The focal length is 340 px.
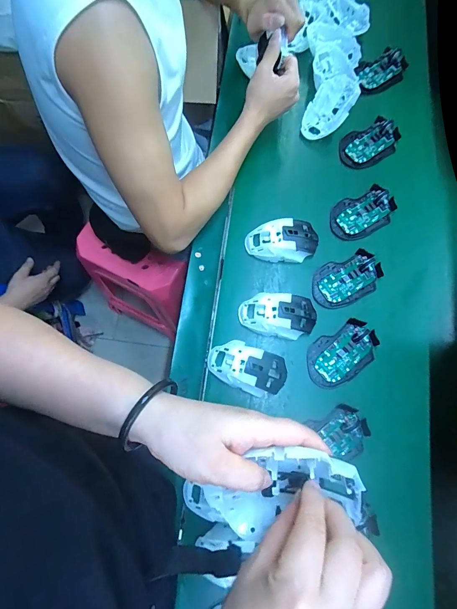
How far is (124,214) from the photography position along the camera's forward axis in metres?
0.669

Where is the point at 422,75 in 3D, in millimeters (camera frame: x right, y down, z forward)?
(377, -446, 652)

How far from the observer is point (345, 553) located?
19.8cm

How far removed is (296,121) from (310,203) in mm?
167

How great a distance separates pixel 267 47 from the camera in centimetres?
50.5

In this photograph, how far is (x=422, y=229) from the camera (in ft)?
1.882

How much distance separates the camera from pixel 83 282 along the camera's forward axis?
1.171 m

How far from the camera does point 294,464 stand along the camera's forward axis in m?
0.269

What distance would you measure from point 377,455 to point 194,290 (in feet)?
1.183

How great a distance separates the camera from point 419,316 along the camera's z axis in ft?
1.765

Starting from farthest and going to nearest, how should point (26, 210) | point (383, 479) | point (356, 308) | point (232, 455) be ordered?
point (26, 210) → point (356, 308) → point (383, 479) → point (232, 455)

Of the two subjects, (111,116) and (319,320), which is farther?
(319,320)

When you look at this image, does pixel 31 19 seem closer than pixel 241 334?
Yes

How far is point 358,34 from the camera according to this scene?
648 mm

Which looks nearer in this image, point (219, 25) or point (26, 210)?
point (219, 25)

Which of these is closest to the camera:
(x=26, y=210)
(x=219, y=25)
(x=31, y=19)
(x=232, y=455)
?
(x=232, y=455)

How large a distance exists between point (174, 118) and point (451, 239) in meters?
0.516

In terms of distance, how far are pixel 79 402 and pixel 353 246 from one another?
0.474 metres

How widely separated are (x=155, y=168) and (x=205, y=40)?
401mm

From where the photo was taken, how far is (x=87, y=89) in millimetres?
385

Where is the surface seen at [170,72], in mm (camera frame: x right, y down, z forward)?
(-80, -319, 463)

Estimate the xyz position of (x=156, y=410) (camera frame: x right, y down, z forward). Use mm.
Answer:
(-51, 75, 239)

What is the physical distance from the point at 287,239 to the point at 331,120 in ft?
0.872
